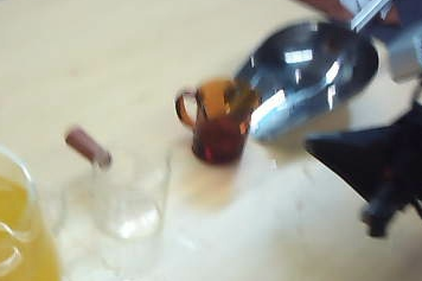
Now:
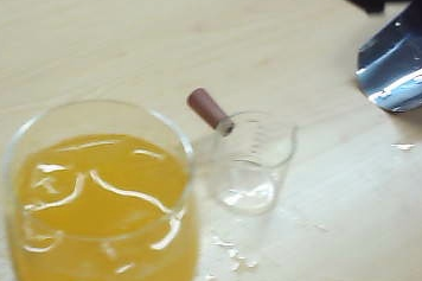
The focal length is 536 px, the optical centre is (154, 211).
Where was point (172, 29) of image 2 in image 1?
[45, 72]
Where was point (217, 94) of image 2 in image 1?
[94, 131]
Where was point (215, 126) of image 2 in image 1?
[92, 160]
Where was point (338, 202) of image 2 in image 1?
[218, 218]
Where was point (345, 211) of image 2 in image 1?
[226, 226]
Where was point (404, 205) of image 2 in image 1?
[278, 214]
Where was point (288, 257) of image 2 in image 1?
[177, 277]
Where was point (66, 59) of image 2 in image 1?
out of view
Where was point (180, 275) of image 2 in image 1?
out of view
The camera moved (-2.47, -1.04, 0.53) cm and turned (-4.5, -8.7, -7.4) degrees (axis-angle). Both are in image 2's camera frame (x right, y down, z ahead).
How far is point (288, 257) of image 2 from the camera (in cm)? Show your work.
Match in image 1: (177, 277)
Lens distortion: small
Corrected for the turn = (177, 277) rotated by (4.5, 8.7, 7.4) degrees = (253, 243)
Disparity in x = 253 - 288 = -35 px
Pixels from centre = 253 - 154 = 99 px
Depth = (focal length * move right - pixels from centre * move ahead) / disparity = (536 * (-2.47) - 99 * 0.53) / (-35) = (-1323.92 - 52.47) / (-35) = -1376.39 / (-35) = 39.3 cm
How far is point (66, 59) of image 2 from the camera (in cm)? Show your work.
Match in image 1: out of view, so can't triangulate
Depth ~ 52.8 cm
